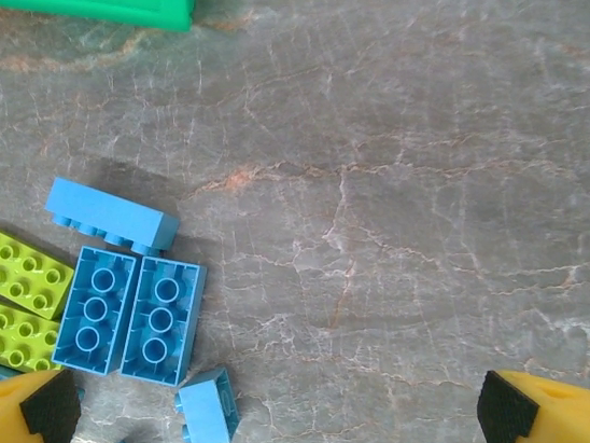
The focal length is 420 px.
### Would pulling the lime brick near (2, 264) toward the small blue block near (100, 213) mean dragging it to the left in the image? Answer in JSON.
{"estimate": "no"}

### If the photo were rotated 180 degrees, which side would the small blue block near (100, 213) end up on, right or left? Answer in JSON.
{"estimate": "right"}

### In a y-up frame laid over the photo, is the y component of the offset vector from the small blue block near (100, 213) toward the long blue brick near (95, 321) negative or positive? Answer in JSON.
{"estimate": "negative"}

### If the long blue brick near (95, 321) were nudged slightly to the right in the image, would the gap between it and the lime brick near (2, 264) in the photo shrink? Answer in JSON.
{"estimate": "no"}

